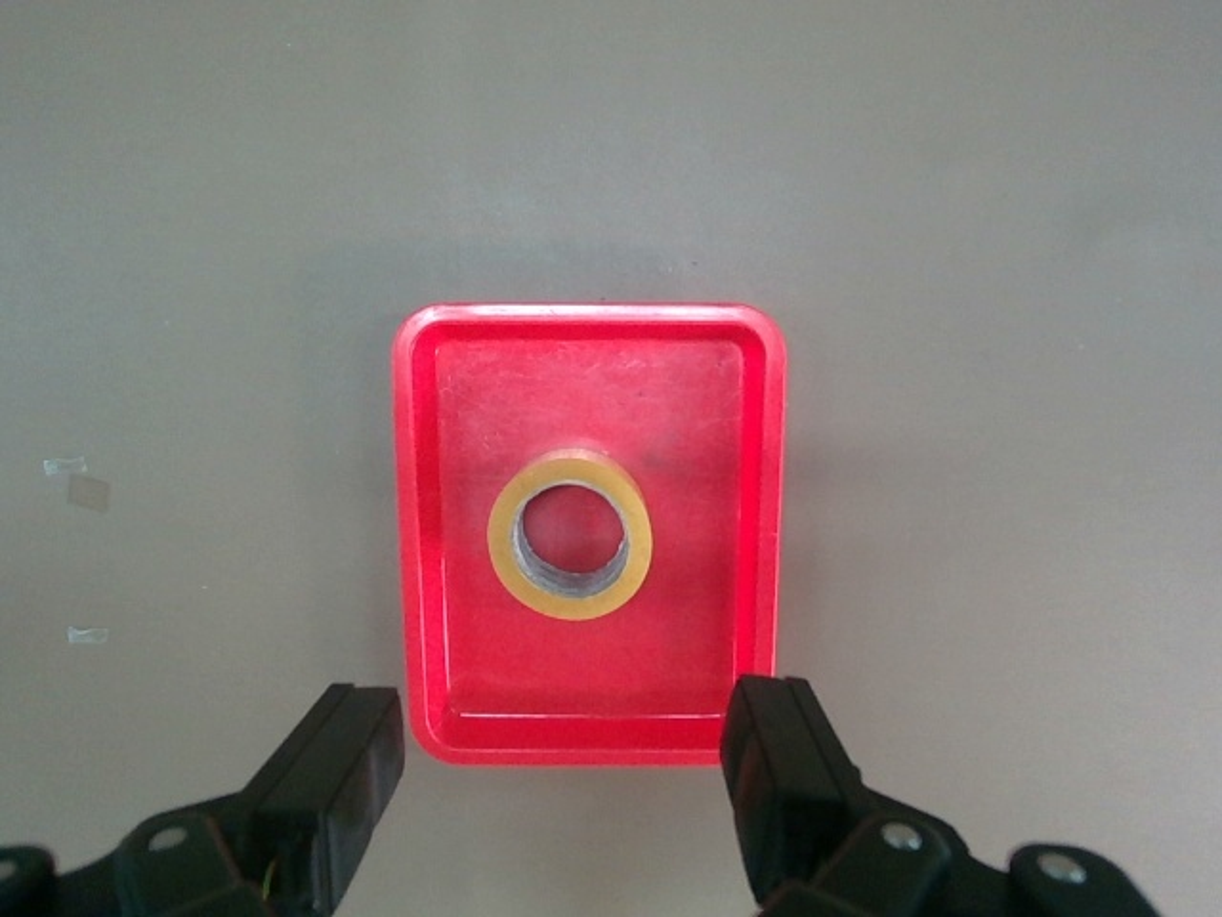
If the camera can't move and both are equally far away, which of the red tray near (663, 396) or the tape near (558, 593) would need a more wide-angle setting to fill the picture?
the red tray
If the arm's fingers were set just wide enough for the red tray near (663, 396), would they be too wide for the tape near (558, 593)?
yes
